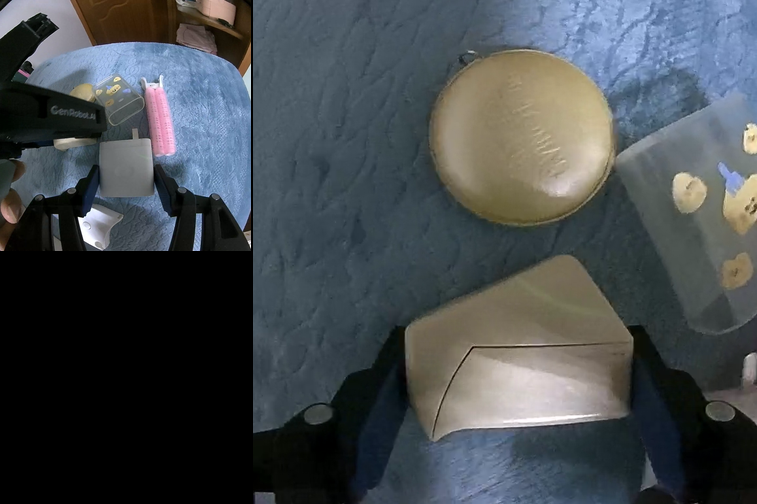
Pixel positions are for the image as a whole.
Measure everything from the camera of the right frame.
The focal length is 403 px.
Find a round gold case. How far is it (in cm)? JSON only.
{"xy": [522, 135], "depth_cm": 11.0}
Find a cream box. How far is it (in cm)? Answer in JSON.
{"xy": [521, 357], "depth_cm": 9.7}
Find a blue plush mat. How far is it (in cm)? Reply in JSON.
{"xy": [253, 121], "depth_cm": 11.7}
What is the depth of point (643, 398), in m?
0.090
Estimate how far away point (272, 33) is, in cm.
11.9
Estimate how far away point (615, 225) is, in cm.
12.7
